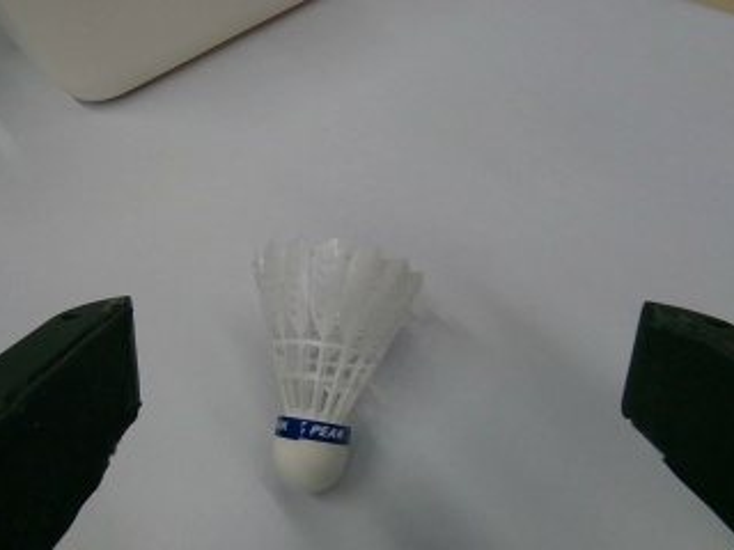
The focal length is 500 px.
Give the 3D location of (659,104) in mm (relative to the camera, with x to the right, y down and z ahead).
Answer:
(158, -93, 282)

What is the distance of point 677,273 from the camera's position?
215mm

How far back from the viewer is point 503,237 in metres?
0.231

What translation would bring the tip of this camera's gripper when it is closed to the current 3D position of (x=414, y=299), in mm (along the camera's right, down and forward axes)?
(16, 0, 68)

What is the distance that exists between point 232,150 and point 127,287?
0.100 metres

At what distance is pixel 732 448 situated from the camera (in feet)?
0.234

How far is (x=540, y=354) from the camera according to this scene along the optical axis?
0.645 feet

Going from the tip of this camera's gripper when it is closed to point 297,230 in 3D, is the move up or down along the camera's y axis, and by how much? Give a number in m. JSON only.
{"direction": "up", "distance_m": 0.030}

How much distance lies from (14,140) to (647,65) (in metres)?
0.390

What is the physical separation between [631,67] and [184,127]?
0.267 meters

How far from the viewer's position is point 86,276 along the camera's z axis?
0.233 m

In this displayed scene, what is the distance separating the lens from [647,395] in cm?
8.5

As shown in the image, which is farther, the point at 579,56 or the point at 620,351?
the point at 579,56

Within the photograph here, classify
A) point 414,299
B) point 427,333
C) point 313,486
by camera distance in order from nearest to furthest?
point 313,486 < point 414,299 < point 427,333

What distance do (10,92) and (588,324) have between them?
39.0cm

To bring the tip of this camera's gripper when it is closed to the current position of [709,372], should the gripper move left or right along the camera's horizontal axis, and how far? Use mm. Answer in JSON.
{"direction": "right", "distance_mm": 48}

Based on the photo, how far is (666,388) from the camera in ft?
0.269

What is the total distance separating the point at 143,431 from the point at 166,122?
0.195 m

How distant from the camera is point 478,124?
27.9 centimetres

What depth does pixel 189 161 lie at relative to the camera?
27.5 cm

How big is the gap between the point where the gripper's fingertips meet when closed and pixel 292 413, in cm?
7.0

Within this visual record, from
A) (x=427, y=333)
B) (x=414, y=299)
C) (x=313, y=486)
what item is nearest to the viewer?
(x=313, y=486)

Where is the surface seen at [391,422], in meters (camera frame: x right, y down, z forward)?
(0.008, 0.054, 0.184)

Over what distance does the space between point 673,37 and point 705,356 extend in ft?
1.051

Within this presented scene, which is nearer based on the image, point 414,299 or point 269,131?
point 414,299

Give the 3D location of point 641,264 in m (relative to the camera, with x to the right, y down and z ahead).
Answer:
(0.115, -0.004, 0.219)

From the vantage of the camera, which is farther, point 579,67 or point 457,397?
point 579,67
